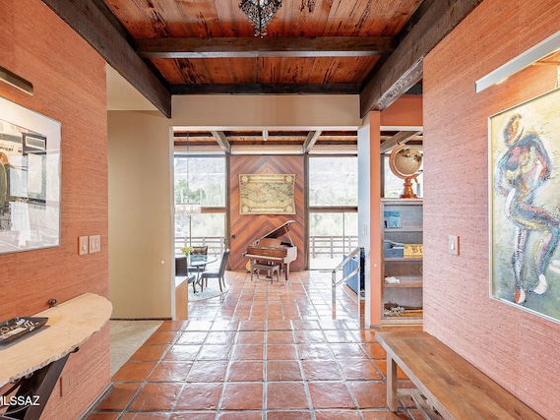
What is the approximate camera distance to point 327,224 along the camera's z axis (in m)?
8.15

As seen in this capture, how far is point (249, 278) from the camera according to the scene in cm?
672

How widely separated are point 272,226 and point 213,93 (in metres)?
4.53

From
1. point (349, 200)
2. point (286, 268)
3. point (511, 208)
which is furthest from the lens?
point (349, 200)

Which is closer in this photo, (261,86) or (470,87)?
(470,87)

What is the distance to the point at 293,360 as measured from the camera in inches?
111

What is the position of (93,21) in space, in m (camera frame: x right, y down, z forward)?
(-1.40, -1.42, 2.07)

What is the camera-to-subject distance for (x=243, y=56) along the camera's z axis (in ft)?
9.18

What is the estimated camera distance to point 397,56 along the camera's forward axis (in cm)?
274

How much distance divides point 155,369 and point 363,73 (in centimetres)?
399

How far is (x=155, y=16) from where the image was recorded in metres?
2.34

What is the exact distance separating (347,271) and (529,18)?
17.0ft

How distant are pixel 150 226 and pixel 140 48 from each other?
2.16 meters

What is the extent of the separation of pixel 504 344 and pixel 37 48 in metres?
3.04

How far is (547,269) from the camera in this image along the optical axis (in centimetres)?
126

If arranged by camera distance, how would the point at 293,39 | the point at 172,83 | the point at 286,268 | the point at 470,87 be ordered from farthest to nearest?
the point at 286,268 > the point at 172,83 > the point at 293,39 > the point at 470,87

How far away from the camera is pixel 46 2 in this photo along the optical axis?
1.64m

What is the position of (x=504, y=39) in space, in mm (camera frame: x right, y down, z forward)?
(1157, -882, 1517)

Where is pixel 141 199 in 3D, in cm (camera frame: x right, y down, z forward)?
(-192, -15, 382)

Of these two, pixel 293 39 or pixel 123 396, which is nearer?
pixel 123 396

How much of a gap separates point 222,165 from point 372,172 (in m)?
5.13

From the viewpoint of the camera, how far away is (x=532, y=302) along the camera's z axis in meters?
1.34

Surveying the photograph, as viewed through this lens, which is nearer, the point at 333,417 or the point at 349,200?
the point at 333,417
